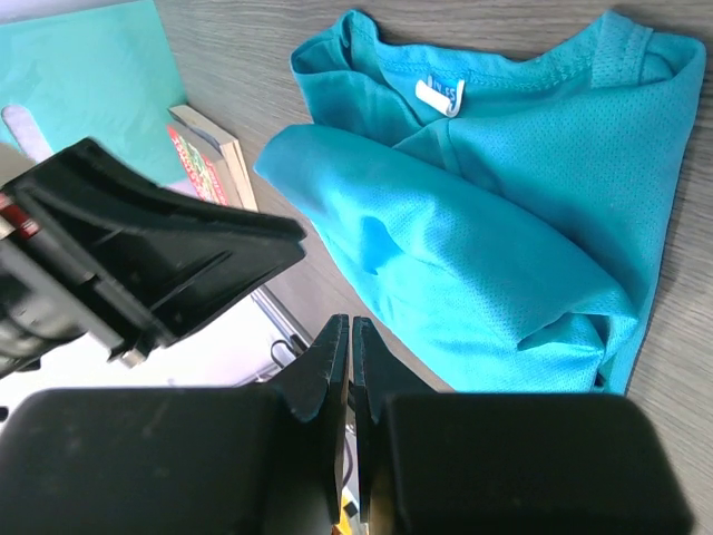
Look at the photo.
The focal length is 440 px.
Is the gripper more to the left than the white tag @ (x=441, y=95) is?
yep
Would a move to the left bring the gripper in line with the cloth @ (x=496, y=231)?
nope
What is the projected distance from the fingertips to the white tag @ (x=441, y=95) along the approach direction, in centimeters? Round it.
11
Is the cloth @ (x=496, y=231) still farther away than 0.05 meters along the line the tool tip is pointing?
nope
